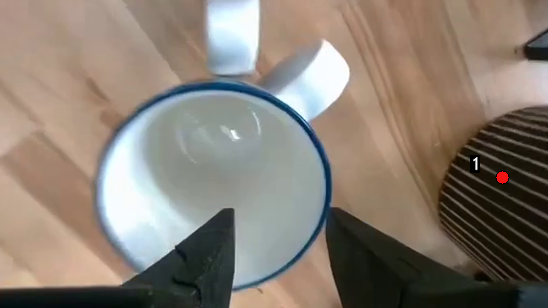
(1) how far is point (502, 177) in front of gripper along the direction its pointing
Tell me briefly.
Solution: About 0.085 m, forward only.
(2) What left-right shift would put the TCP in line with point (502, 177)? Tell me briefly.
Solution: 0.143 m right, approximately.
